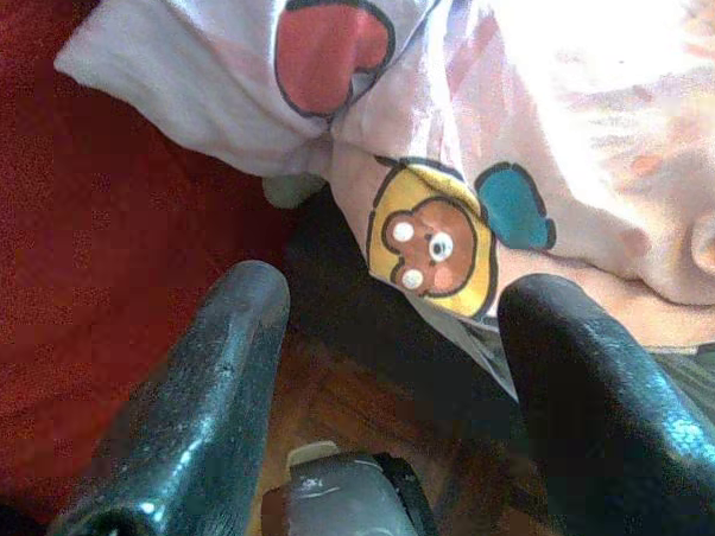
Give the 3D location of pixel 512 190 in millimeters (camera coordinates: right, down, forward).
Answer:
(75, -38, 232)

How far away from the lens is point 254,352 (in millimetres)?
72

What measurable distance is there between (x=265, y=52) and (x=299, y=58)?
16 millimetres

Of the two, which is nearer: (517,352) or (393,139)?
(517,352)

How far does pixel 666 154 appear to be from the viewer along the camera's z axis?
0.722 ft

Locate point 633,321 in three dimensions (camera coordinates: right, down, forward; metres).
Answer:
(0.127, 0.025, 0.220)

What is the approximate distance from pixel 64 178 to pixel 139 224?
6.5 cm

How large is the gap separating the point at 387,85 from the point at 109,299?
24.0 centimetres

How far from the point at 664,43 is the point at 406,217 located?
0.154 m

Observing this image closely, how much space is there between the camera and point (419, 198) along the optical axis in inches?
9.18

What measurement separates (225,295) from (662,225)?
8.35 inches

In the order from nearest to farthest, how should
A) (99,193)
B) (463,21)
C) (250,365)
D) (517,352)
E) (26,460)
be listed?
(250,365) < (517,352) < (463,21) < (99,193) < (26,460)

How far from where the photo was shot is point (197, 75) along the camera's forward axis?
21.0 cm

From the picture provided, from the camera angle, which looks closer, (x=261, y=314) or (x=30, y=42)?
(x=261, y=314)

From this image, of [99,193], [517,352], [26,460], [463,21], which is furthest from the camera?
[26,460]

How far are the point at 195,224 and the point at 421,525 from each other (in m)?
0.251

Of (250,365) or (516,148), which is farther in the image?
(516,148)

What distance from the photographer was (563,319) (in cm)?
7.9

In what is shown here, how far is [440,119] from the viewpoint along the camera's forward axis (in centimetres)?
22.9

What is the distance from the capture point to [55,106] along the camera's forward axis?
22.3cm

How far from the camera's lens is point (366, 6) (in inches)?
8.27

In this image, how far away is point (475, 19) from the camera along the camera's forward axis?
9.04 inches

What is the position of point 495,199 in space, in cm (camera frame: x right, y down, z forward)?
(6.7, -3.3, 23.5)
